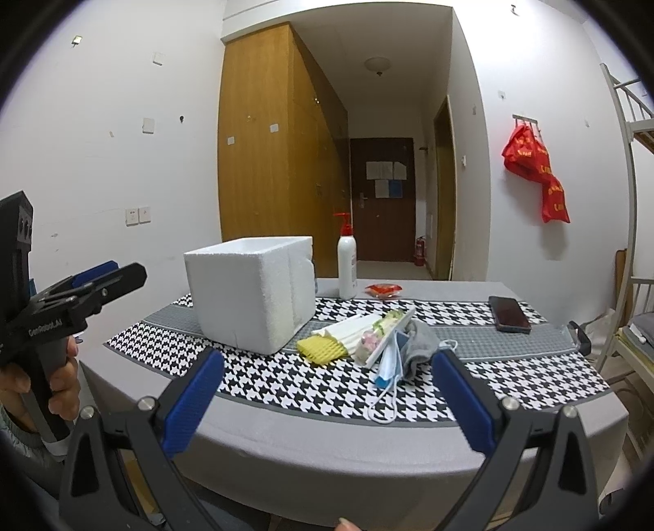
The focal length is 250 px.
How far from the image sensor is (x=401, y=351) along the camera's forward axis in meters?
0.320

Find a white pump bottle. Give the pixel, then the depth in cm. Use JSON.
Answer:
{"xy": [348, 265], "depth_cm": 56.4}

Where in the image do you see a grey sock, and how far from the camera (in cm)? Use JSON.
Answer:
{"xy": [421, 343], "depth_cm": 28.7}

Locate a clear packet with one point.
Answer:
(378, 333)

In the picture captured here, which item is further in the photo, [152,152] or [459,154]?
[459,154]

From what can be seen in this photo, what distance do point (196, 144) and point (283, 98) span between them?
677mm

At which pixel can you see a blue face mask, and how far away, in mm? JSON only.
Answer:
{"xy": [388, 367], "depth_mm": 298}

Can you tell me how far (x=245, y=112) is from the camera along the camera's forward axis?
1466 millimetres

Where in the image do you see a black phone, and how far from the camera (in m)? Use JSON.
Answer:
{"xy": [509, 313], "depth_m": 0.418}

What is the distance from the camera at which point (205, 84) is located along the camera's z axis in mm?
1271

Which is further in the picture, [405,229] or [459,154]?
[405,229]

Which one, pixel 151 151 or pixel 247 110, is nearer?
pixel 151 151

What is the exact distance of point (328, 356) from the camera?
1.142ft

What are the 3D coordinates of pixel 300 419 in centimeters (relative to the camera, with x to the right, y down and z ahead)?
(-3.1, 15.8, 24.6)

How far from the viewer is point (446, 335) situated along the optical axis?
1.313ft

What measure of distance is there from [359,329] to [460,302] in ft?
0.927

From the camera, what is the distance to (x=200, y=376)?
8.2 cm

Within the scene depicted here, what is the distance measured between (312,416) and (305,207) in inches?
71.34

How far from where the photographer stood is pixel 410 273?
3.398 metres

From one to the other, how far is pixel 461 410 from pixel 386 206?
4.056m

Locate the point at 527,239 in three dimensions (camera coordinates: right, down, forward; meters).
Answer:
(1.231, -0.236, 1.163)

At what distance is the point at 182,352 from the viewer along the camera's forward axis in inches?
14.63

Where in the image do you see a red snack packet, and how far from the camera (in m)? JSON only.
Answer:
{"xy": [383, 290], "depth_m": 0.578}
